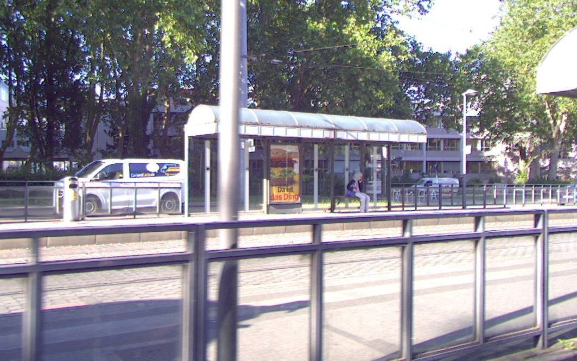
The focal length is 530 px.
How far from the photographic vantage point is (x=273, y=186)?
17.0 meters

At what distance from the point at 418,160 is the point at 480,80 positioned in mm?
24183

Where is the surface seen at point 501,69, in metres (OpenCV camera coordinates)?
(19.70, -10.02, 53.18)

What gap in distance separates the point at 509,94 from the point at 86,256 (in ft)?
177

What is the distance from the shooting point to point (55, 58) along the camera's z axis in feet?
109

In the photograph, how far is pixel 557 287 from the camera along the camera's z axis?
20.3 feet

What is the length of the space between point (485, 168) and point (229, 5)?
84113mm

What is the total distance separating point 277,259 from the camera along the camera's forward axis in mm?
9204

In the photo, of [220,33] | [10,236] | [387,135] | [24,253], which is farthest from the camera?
[387,135]

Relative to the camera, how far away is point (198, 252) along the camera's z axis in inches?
390

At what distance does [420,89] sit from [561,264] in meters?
32.9

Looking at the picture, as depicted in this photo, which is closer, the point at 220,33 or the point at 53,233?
the point at 220,33

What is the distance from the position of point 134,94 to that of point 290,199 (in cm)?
1609

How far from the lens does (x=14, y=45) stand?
32.9 meters

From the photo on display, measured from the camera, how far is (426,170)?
75995 millimetres

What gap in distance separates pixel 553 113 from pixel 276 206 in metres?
45.5

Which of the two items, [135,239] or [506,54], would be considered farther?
[506,54]

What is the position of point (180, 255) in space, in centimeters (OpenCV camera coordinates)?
(-194, 130, 943)

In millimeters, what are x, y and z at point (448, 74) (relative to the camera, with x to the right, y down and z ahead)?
(10970, -7162, 39155)

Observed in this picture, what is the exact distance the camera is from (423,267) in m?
6.91

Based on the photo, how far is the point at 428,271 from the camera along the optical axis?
22.1ft

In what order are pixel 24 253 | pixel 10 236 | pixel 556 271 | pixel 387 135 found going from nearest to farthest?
pixel 556 271 → pixel 24 253 → pixel 10 236 → pixel 387 135

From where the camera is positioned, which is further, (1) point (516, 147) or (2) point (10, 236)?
(1) point (516, 147)
